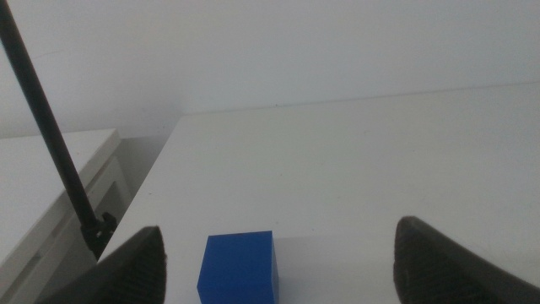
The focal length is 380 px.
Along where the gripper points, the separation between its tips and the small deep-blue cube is 12 cm.
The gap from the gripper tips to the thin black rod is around 39 cm.
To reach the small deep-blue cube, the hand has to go left.
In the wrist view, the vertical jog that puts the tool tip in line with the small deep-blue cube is 10 cm down.
